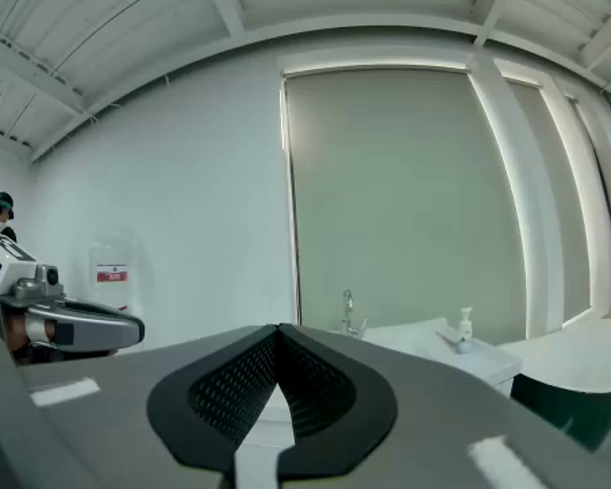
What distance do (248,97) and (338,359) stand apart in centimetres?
149.3

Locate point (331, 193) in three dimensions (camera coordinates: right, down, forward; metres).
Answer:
(0.157, -0.296, 1.172)

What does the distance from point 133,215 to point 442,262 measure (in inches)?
78.85

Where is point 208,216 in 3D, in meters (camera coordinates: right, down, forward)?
(-0.540, -0.151, 1.055)

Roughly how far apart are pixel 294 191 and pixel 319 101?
70.0cm

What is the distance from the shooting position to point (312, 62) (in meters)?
1.198

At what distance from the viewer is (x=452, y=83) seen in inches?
46.36

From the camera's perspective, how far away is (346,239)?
1.139 metres

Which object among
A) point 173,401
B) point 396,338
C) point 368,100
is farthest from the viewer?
point 368,100

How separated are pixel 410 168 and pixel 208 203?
1.225 m

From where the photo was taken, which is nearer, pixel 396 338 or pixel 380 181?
pixel 396 338

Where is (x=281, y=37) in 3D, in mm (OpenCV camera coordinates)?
(-144, -1624, 1138)

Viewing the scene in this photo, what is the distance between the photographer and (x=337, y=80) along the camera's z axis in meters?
1.249

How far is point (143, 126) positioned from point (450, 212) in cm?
231.9

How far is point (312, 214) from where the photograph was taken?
3.840ft

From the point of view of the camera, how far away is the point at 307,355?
0.088 metres

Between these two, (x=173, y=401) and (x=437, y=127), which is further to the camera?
(x=437, y=127)

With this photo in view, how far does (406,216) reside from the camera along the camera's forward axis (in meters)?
1.125

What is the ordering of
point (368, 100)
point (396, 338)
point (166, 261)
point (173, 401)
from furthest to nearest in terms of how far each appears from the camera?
point (368, 100)
point (166, 261)
point (396, 338)
point (173, 401)

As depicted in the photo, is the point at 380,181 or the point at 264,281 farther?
the point at 380,181

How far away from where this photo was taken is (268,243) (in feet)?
3.308

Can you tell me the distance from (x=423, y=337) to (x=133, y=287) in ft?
5.548

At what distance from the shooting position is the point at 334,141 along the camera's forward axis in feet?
3.946
